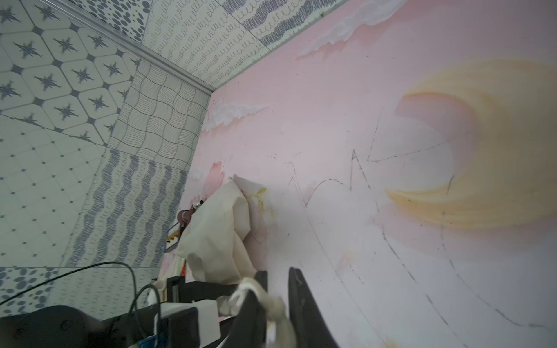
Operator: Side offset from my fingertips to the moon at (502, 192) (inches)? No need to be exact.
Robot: right 7 in
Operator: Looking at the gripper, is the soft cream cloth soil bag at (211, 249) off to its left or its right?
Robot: left
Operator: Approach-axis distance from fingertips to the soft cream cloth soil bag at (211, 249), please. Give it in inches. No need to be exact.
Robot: roughly 6 in
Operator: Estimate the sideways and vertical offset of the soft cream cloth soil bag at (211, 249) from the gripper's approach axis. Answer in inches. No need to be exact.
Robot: left 4 in, down 6 in
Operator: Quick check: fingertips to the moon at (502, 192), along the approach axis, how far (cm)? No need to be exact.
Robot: roughly 7 cm
